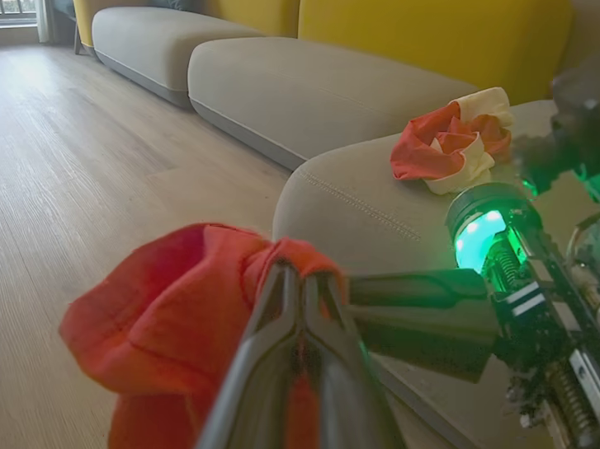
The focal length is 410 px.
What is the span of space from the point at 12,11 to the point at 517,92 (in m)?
3.610

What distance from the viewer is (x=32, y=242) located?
102.2 cm

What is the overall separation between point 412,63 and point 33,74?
2.082 metres

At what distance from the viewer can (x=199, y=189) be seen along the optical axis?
129.8 centimetres

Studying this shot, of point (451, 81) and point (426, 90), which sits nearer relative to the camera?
point (426, 90)

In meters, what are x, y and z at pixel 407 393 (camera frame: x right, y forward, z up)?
(0.168, 0.630, -0.266)

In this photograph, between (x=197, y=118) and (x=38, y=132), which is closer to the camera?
(x=38, y=132)

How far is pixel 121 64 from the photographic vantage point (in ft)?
7.218

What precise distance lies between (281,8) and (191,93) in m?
0.628

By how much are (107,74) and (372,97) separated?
1931 millimetres

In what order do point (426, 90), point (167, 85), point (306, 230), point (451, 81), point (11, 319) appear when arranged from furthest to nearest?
point (167, 85) → point (451, 81) → point (426, 90) → point (11, 319) → point (306, 230)

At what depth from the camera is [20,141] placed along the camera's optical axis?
4.994 ft

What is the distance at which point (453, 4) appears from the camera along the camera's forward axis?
4.536ft

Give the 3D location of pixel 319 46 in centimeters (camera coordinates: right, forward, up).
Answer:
(7.7, 159.6, 71.4)

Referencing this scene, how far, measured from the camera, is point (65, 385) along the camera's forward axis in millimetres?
697

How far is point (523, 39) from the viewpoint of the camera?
128.8cm

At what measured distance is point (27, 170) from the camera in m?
1.329

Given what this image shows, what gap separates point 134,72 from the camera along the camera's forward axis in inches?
82.10

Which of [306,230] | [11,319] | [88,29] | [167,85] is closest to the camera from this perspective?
[306,230]

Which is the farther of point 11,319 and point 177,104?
point 177,104

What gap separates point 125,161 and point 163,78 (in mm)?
603

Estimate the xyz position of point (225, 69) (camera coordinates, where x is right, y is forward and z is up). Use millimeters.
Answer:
(-276, 1487, 575)

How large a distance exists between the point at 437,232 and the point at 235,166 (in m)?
1.045
